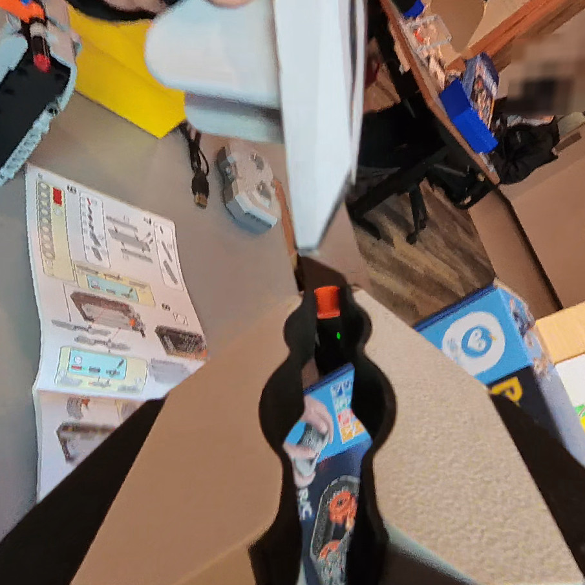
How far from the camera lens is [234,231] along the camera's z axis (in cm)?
56.4

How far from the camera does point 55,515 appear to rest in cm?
7.4

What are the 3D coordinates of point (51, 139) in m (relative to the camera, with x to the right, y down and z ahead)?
(-0.185, -0.116, 0.437)

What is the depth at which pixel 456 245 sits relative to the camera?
4.331m

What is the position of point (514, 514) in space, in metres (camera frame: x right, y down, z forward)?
(0.031, 0.031, 0.068)

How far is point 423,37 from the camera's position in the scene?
2587 mm

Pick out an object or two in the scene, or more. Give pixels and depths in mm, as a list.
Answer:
- half-built grey-black module (4, 97): 321 mm
- small orange bush (324, 301): 141 mm

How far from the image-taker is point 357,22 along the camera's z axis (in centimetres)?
17.6

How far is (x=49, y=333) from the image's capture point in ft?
1.060

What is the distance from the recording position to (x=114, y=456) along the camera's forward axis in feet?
0.275

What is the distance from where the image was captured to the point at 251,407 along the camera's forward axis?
0.304 feet
